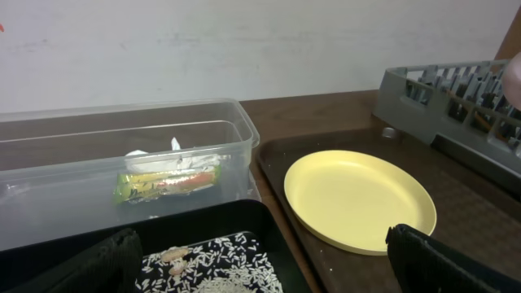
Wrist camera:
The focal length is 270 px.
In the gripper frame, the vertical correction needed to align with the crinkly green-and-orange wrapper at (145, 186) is 3.0 inches down.
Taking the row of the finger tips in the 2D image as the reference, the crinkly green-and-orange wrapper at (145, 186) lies above it.
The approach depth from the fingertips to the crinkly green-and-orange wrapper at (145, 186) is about 5.7 inches.
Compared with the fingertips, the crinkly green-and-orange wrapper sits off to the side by 4.5 inches to the left.
